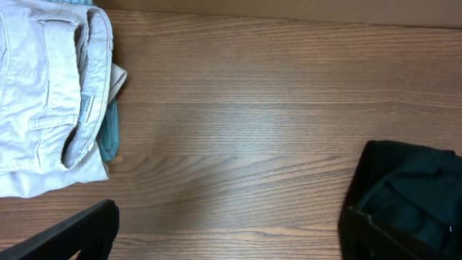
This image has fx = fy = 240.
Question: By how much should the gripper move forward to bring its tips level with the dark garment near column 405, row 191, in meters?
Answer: 0.22 meters

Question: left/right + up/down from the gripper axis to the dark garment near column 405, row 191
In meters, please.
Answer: 0.28 meters to the right; 0.18 meters down

